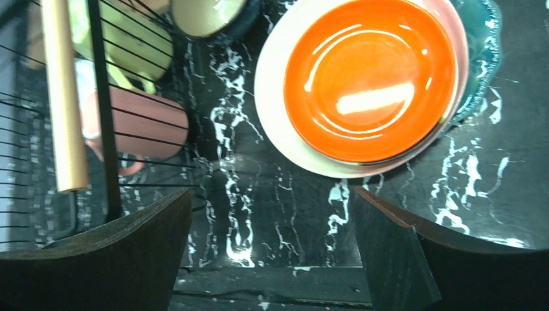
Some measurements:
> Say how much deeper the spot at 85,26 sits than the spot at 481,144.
53 millimetres.
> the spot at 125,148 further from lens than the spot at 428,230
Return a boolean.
True
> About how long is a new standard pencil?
About 19 centimetres.
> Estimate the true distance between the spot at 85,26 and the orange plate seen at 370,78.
316 millimetres.
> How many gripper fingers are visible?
Two gripper fingers.
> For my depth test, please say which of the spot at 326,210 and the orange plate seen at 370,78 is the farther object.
The spot at 326,210.
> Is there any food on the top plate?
No, the top plate is empty.
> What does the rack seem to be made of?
The rack seems to be made of black metal wire.
